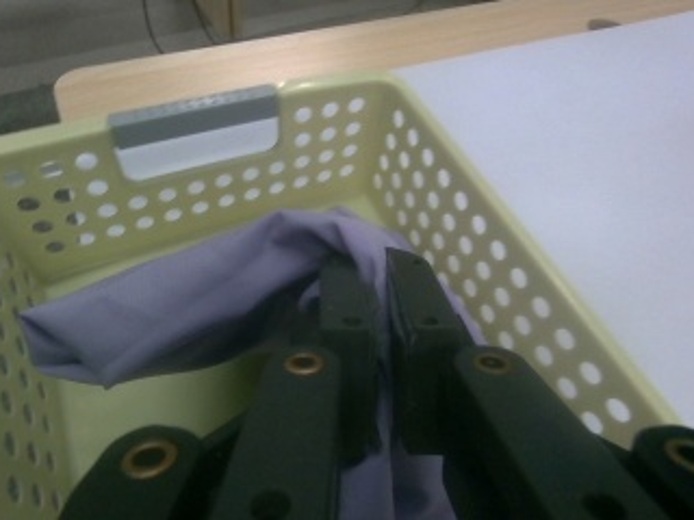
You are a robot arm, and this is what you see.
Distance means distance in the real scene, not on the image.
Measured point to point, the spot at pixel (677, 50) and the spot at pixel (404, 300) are 534 mm apart.
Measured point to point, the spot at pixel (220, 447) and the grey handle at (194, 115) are 182 mm apart.
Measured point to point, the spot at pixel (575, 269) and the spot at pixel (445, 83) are 183 mm apart.
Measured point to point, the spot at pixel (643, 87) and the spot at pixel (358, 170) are 305 mm apart.
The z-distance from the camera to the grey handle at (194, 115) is 212 mm.
